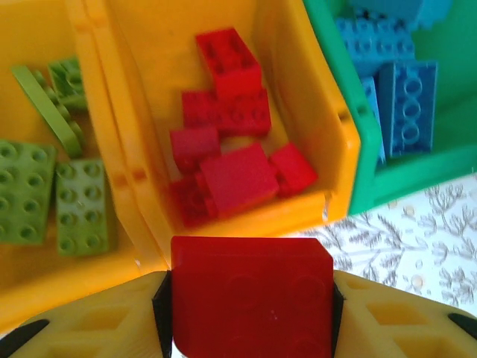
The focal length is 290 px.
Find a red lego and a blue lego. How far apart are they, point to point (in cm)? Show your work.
Red lego: at (252, 296), depth ≈ 7.7 cm
Blue lego: at (406, 89), depth ≈ 20.2 cm
Offset in the image plane ≈ 14.7 cm
Depth offset = 20.2 − 7.7 = 12.5 cm
Total distance = √(offset in the image plane² + depth offset²) = √(14.7² + 12.5²) = 19.3 cm
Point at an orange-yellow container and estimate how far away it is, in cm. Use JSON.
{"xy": [144, 44], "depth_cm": 21.6}
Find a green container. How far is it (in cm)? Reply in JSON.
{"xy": [449, 44], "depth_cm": 20.5}
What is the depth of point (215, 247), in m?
0.08
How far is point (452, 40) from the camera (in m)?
0.20
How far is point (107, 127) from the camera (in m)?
0.15
